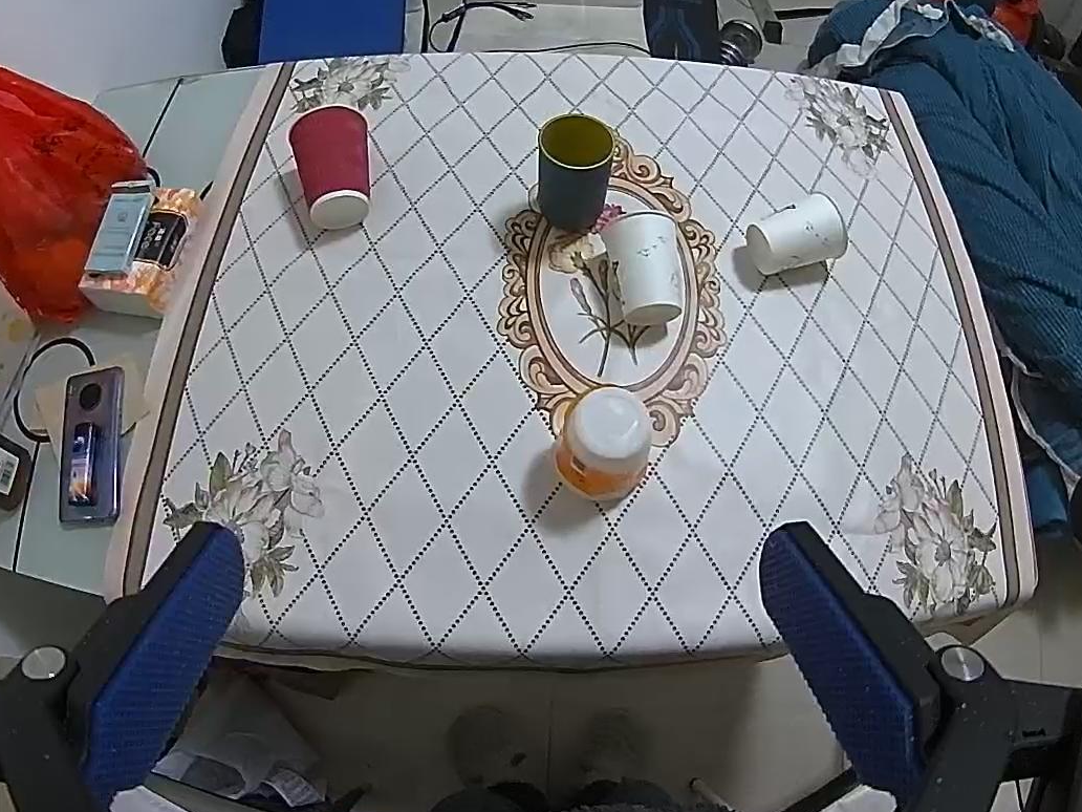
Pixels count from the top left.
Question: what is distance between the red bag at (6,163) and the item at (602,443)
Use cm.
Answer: Approximately 65 cm

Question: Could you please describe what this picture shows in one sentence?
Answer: A gripper with two fingers faces a table covered by a white diamond-patterned, floral tablecloth, on which there are several cups and an orange container with a white lid.

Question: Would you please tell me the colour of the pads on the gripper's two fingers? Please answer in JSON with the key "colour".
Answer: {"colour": "blue"}

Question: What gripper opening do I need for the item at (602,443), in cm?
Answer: Approximately 7 cm

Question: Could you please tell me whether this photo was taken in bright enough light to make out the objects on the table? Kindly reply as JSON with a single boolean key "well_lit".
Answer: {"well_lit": true}

